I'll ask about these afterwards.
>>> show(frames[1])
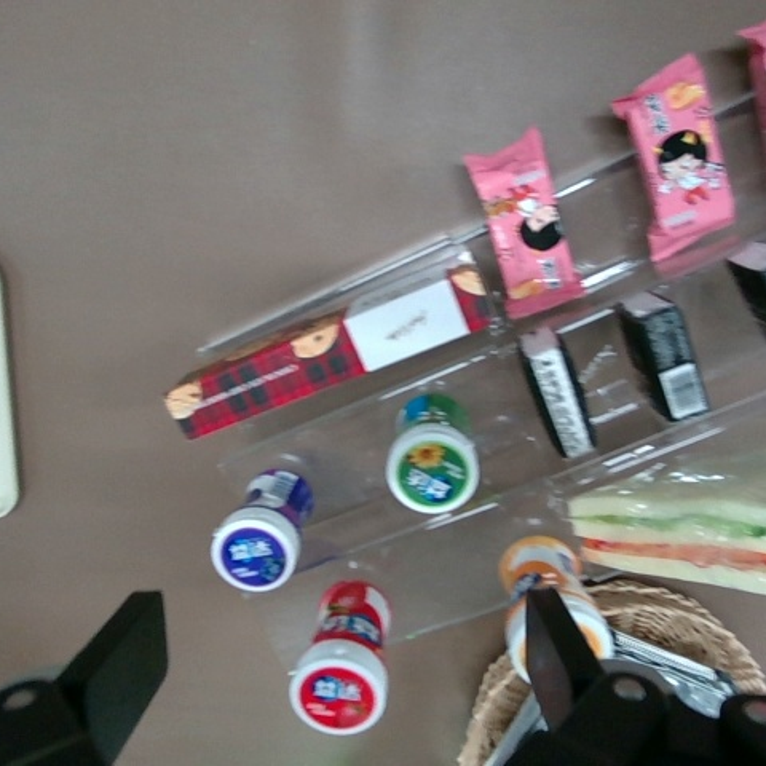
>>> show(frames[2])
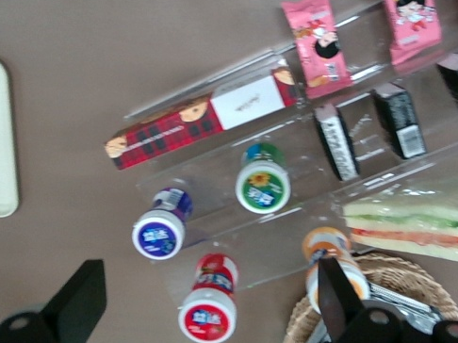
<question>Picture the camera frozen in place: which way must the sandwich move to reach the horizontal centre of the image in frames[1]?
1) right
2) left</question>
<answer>2</answer>
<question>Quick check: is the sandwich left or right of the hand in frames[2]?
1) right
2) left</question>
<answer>1</answer>
